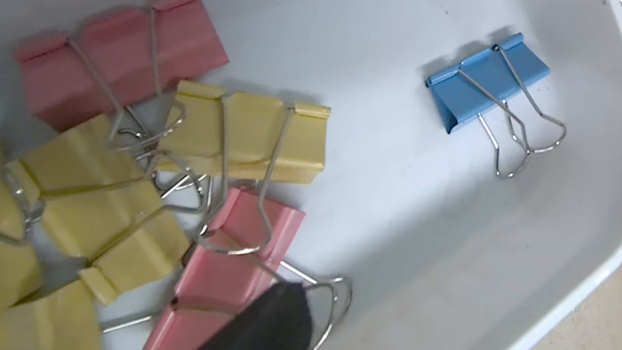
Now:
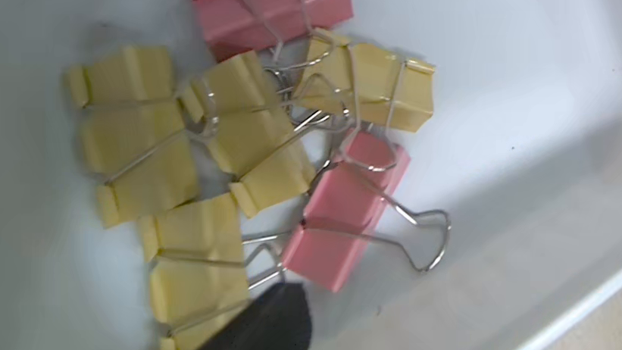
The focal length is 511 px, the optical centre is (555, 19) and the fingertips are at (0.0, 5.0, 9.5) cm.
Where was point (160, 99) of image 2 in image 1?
out of view
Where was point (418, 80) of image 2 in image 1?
[310, 127]
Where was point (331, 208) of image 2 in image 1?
[206, 285]
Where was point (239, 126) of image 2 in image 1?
[84, 206]
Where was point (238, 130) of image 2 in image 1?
[84, 211]
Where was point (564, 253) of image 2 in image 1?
[478, 302]
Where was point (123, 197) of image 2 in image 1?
out of view
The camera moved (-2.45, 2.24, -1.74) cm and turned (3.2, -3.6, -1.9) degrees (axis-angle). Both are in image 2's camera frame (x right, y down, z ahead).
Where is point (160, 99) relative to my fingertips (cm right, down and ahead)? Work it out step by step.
In image 1: out of view, so can't triangulate
Estimated depth ~ 16.9 cm
Right of the camera ~ -13.1 cm
Down from the camera ~ 2.5 cm
Offset = (right, down, depth) - fingertips = (-13.1, 2.5, 16.9) - (0.0, 5.0, 9.5) = (-13.1, -2.5, 7.4) cm
If I closed now, would that point be between the fingertips? no
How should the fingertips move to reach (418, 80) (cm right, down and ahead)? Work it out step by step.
In image 1: (310, 127)
Lens distortion: small
Corrected for the turn = (310, 127) rotated by (-3.2, 3.6, 1.9) degrees = (342, 146)
Shift in x = 342 - 418 = -76 px
Pixels from centre = 342 - 555 = -213 px
Depth = (focal length * move right - pixels from centre * move ahead) / shift = (511 * (-2.45) - (-213) * (-1.74)) / (-76) = (-1251.95 - 370.62) / (-76) = -1622.57 / (-76) = 21.3 cm
Right of the camera = (x - centre x) * depth / focal length = (418 - 555) * 21.3 / 511 = -5.7 cm
Down from the camera = (y - centre y) * depth / focal length = (80 - 19) * 21.3 / 511 = 2.5 cm
Offset = (right, down, depth) - fingertips = (-5.7, 2.5, 21.3) - (0.0, 5.0, 9.5) = (-5.7, -2.5, 11.8) cm
If I closed now, would that point be between the fingertips? no
